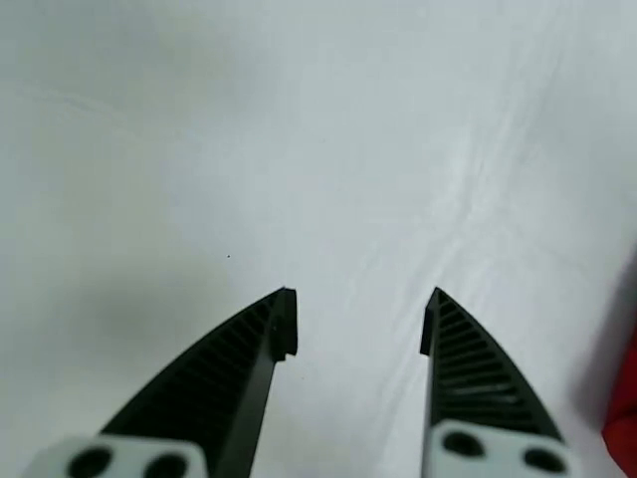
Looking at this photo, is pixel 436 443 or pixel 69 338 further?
pixel 69 338

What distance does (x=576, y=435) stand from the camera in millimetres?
244

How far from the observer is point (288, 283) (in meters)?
0.242

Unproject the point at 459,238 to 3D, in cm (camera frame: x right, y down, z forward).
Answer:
(7.2, -0.1, 23.1)

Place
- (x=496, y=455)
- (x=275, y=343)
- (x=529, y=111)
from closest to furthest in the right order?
(x=496, y=455), (x=275, y=343), (x=529, y=111)

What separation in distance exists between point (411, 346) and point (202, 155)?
0.492 feet

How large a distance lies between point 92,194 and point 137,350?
3.54 inches

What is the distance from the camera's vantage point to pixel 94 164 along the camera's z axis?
24.1cm

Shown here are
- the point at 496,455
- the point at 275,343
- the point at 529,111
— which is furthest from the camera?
the point at 529,111

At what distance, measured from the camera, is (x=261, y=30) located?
0.729 feet

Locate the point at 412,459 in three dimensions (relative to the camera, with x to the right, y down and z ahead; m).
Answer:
(0.053, 0.123, 0.253)

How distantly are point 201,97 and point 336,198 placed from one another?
8.6 cm

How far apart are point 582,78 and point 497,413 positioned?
18.9cm

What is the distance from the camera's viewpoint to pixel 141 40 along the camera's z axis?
228mm

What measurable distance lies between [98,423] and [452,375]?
0.803 feet

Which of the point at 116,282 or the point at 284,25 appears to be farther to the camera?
the point at 116,282

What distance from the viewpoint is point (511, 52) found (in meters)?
0.214

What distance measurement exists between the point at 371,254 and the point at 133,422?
167 millimetres

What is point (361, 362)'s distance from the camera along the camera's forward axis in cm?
24.6

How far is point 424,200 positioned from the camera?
229 mm

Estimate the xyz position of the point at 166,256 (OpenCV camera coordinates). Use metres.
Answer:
(-0.083, 0.008, 0.246)

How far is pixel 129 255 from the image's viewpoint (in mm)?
247
